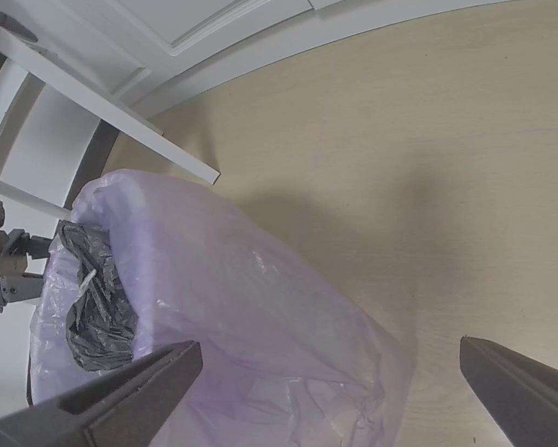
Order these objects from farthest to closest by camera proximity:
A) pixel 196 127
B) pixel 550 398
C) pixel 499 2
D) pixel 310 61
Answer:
pixel 196 127, pixel 310 61, pixel 499 2, pixel 550 398

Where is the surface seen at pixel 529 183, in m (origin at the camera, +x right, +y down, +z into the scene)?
(0.253, -0.037, 0.216)

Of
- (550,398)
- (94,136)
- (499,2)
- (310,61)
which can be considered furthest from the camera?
(94,136)

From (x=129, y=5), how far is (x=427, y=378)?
77.2 centimetres

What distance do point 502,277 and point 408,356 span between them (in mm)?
120

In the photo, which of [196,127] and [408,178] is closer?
[408,178]

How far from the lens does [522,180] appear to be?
0.221 m

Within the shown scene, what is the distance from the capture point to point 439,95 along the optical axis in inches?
12.16

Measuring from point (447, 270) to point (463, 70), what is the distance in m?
0.271

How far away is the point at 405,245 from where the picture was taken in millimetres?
285

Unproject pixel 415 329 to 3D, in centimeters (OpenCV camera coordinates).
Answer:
(13.2, 10.7, 25.2)

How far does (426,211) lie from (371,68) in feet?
0.862

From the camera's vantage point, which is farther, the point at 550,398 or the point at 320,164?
the point at 320,164

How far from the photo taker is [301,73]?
1.621ft

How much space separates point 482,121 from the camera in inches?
10.42

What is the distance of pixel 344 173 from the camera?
14.30 inches

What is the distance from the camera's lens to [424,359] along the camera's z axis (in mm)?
237

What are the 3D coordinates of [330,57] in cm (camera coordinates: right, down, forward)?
(8.8, -30.5, 46.3)

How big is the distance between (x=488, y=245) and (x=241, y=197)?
36.5cm

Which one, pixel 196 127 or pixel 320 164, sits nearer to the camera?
pixel 320 164

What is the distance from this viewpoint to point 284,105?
1.603 ft

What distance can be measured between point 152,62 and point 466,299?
78.5 centimetres

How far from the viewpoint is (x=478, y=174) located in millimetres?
254
